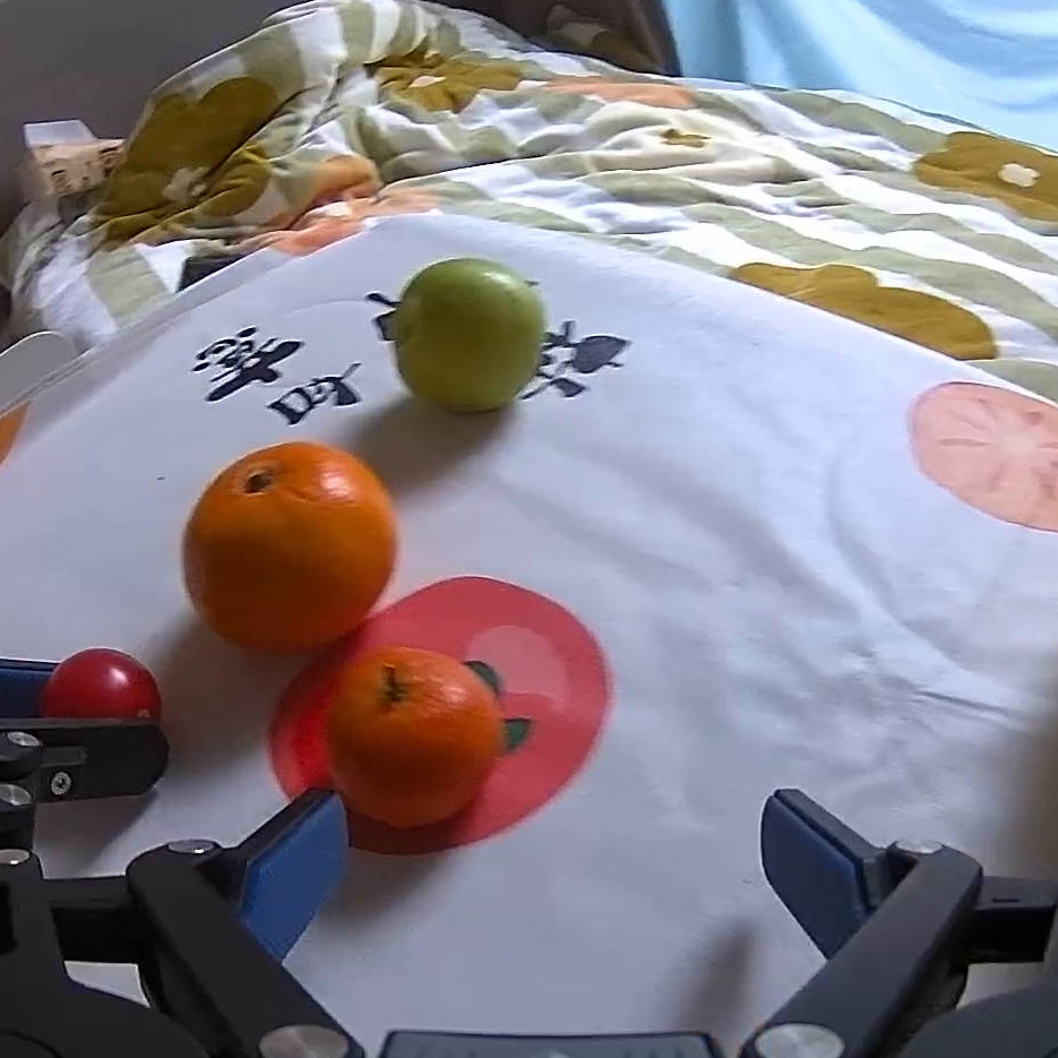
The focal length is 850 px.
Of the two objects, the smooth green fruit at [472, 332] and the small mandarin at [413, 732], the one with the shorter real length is the small mandarin.
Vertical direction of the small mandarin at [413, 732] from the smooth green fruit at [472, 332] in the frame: down
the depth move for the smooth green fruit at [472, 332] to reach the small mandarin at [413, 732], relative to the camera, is closer
